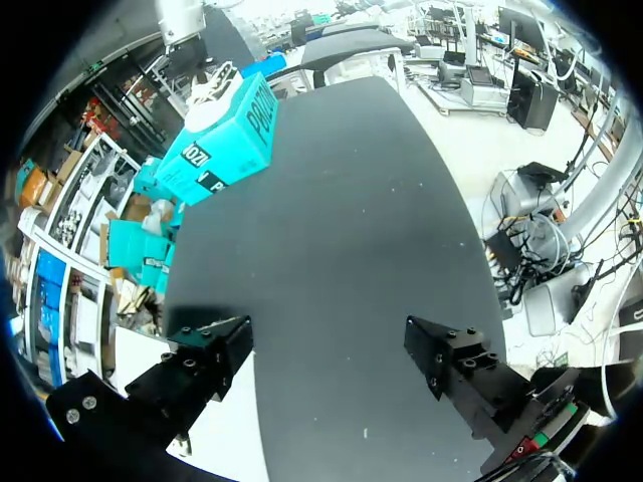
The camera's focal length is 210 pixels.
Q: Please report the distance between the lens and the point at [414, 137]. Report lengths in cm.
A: 38.3
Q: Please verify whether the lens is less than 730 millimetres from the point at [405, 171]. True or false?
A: true
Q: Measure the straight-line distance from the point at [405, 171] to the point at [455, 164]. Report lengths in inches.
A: 45.1
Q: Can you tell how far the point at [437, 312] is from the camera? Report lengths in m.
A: 0.246
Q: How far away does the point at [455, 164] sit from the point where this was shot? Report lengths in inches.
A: 45.3
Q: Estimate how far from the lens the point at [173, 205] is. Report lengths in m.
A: 1.696
